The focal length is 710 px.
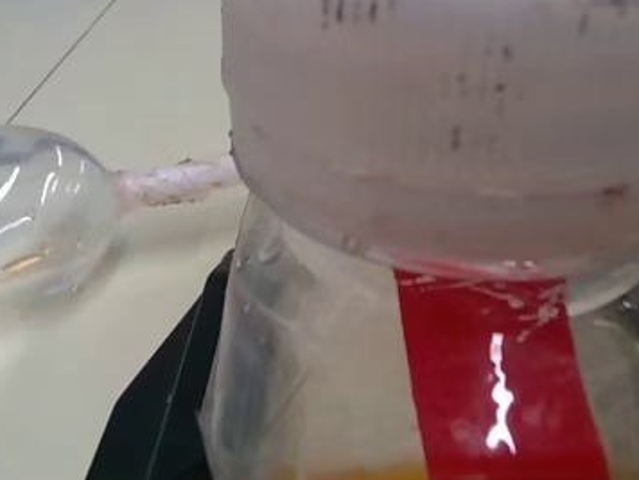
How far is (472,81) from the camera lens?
0.194 feet

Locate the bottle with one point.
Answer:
[490, 459]

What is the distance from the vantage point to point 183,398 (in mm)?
68

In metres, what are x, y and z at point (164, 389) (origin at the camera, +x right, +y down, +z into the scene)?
(-0.015, 0.014, 0.069)

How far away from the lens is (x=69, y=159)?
265 mm

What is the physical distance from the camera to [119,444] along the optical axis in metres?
0.066

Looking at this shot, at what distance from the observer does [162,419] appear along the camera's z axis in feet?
0.218

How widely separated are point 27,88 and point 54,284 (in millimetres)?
233

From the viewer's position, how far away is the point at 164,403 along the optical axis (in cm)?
6.8

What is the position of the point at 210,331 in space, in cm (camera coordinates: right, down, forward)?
(-1.1, 0.9, 7.2)

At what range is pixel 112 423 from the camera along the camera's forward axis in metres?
0.069

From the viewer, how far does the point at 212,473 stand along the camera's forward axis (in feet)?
0.208
